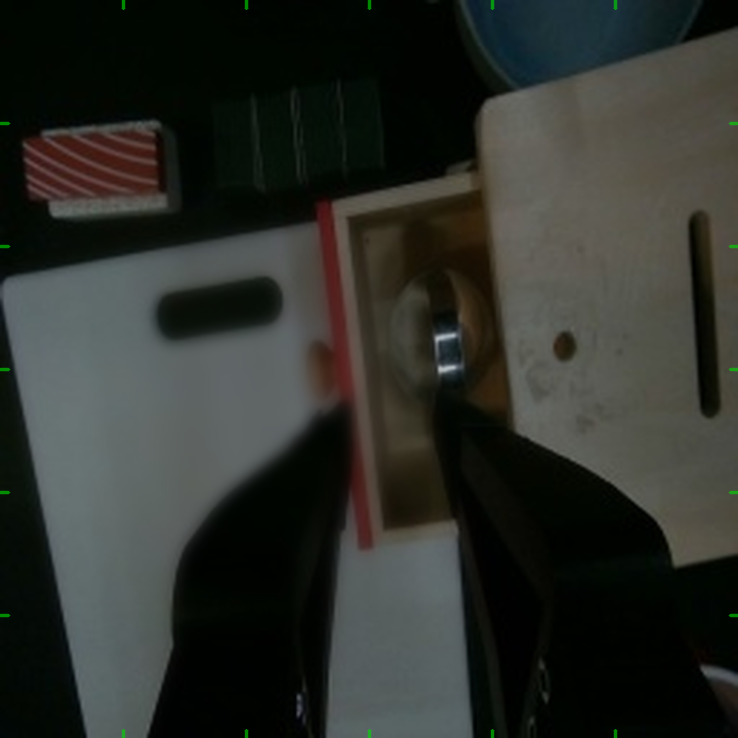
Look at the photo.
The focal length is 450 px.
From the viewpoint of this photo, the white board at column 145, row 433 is 29.7 centimetres away.
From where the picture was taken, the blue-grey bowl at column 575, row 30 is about 27.3 centimetres away.
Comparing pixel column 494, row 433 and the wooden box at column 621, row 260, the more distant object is the wooden box at column 621, row 260.
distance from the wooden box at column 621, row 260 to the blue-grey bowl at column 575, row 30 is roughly 14.8 centimetres
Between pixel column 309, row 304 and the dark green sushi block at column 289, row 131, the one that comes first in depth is the dark green sushi block at column 289, row 131.
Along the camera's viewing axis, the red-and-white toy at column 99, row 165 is 24.9 centimetres out.
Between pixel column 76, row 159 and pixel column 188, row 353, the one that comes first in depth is pixel column 76, row 159.
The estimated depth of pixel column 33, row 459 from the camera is 30.0 centimetres.
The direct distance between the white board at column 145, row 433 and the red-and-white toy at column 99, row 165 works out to 12.6 centimetres.
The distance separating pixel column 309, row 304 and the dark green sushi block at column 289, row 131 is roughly 7.9 centimetres.
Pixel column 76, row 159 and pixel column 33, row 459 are 15.6 centimetres apart.
